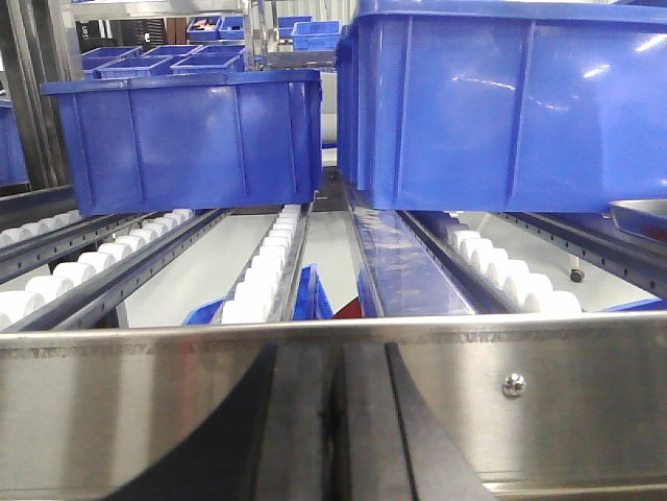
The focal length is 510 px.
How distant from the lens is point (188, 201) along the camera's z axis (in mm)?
718

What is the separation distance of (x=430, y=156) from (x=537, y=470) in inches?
11.75

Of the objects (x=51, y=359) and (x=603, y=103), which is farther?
(x=603, y=103)

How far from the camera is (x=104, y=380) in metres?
0.181

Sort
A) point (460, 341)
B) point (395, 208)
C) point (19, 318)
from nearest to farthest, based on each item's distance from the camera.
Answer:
1. point (460, 341)
2. point (19, 318)
3. point (395, 208)

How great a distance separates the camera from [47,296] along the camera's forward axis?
0.339m

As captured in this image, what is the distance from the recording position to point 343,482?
0.239 feet

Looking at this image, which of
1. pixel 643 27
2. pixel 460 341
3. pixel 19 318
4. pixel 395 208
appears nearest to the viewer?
pixel 460 341

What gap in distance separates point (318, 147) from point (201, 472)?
70.0 cm

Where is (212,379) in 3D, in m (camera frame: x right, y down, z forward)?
(-0.037, 0.052, 0.176)

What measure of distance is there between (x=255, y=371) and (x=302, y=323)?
0.066m

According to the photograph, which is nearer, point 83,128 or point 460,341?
point 460,341

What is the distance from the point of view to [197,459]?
0.233ft

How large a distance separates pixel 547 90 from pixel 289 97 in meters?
0.296

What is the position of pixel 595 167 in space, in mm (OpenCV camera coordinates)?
(243, -53, 462)

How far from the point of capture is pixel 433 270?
1.076ft

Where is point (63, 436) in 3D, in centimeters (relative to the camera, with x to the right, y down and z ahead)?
(-9.3, 7.5, 18.6)

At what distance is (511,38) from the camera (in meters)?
0.418

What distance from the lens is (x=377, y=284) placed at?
0.310 metres

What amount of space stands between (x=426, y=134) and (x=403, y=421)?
37.2 centimetres

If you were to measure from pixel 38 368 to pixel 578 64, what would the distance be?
441 mm

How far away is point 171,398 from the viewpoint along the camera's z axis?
0.592ft

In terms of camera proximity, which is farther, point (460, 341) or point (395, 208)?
point (395, 208)
